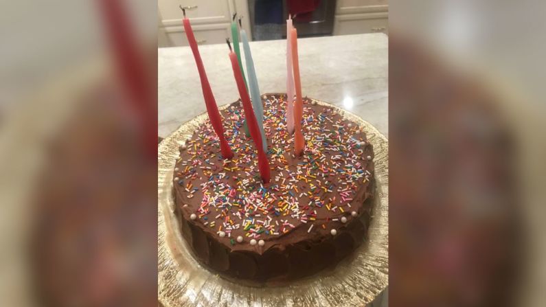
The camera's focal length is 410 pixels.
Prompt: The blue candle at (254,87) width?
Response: Somewhere near 1.1 centimeters.

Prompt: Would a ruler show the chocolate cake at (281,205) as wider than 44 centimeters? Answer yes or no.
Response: No.

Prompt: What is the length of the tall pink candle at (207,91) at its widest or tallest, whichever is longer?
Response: That's around 17.4 centimeters.

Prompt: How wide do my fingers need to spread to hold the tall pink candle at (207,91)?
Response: Approximately 1.0 centimeters.

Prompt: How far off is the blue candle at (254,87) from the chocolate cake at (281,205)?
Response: I'd say 13.5 centimeters.

